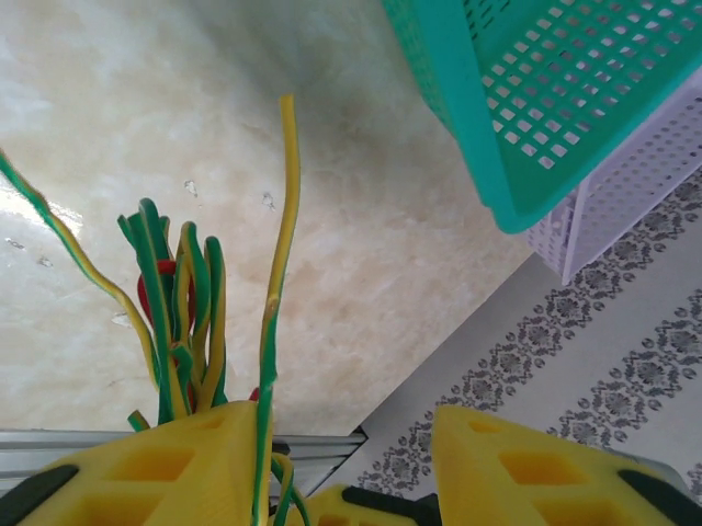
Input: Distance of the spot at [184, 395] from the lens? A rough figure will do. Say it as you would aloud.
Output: Nine centimetres.
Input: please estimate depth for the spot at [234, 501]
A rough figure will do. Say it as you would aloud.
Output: Seven centimetres.
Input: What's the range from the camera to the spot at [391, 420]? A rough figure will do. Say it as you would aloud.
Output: Seventy-one centimetres.
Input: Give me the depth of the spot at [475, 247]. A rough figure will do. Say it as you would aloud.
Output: Forty-nine centimetres.
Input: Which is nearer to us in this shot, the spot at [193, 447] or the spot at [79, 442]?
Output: The spot at [193, 447].
